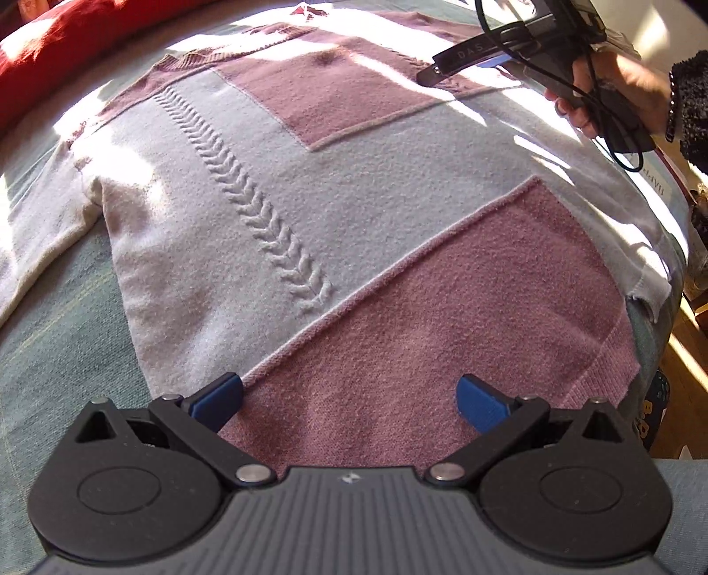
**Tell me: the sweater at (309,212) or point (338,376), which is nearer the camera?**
Point (338,376)

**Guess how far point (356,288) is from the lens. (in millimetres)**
Around 173 millimetres

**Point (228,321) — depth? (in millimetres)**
Around 162 millimetres

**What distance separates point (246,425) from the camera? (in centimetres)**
Around 14.2 centimetres

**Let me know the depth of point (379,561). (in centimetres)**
Around 3.7 centimetres

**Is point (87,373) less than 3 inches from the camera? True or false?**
False

